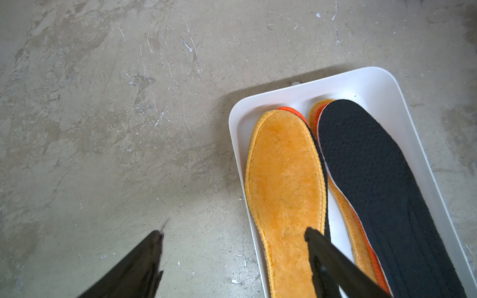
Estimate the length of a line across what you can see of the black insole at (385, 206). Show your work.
Actual size ≈ 7.0 cm
Endpoints: (360, 220), (419, 189)
Size in the image = sqrt((419 - 360)^2 + (220 - 189)^2) = 67 px
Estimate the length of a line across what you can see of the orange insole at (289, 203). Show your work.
Actual size ≈ 7.8 cm
Endpoints: (249, 210), (326, 197)
Size in the image = sqrt((326 - 249)^2 + (210 - 197)^2) = 78 px
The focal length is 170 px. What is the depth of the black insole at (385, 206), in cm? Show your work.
Distance from the camera = focal length * actual size / size in the image = 170 * 7.0 / 67 = 17.8 cm
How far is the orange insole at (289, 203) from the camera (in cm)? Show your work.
Distance from the camera = focal length * actual size / size in the image = 170 * 7.8 / 78 = 17.0 cm
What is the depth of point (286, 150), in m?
0.175
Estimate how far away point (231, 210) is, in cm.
20.7
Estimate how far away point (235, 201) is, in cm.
20.8
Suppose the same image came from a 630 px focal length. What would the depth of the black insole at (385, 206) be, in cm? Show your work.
Distance from the camera = focal length * actual size / size in the image = 630 * 7.0 / 67 = 65.8 cm
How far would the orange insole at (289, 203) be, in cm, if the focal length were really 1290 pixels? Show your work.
Distance from the camera = focal length * actual size / size in the image = 1290 * 7.8 / 78 = 129.0 cm
